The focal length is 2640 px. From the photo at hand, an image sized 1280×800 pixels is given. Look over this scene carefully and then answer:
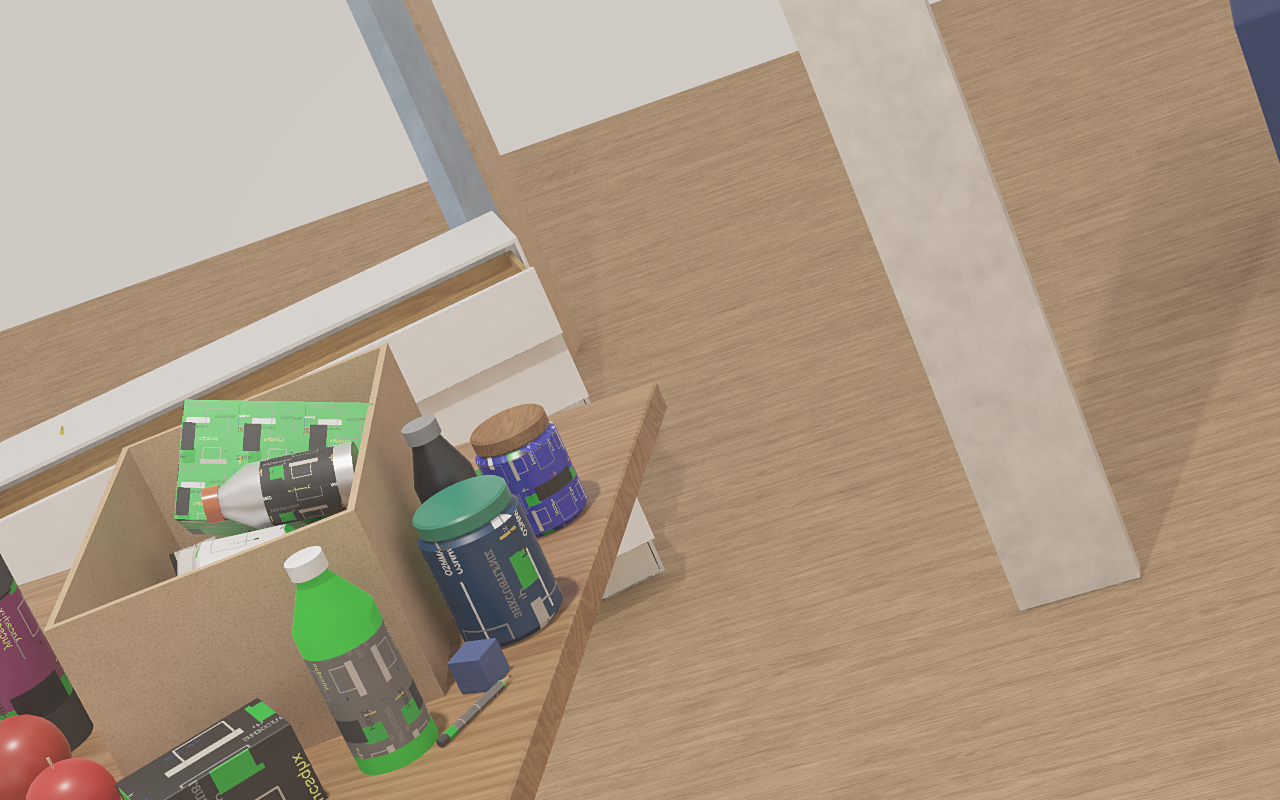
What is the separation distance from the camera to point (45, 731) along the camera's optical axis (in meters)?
2.144

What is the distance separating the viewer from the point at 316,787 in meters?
1.961

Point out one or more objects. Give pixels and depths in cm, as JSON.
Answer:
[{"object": "bottle", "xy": [285, 488], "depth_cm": 213.4}]

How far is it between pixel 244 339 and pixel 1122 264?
1.502 metres

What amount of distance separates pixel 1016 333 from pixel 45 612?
1.327 metres

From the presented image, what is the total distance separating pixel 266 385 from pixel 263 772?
200.2cm

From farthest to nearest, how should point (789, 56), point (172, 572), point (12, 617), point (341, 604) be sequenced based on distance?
point (789, 56)
point (172, 572)
point (12, 617)
point (341, 604)

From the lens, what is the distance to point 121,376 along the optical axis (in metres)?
6.356

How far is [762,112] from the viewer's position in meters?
6.217

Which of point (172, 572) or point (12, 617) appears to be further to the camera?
point (172, 572)

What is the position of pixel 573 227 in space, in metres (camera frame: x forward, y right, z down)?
(5.975, -0.150, -0.390)

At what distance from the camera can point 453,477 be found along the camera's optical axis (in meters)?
2.132

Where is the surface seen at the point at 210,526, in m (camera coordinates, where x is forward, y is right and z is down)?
(2.216, -0.360, 0.106)

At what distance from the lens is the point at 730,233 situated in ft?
17.968

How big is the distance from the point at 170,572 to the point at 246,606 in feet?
1.161

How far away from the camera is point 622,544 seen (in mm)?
3875

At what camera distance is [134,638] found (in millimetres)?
2024

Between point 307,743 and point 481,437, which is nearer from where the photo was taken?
point 307,743
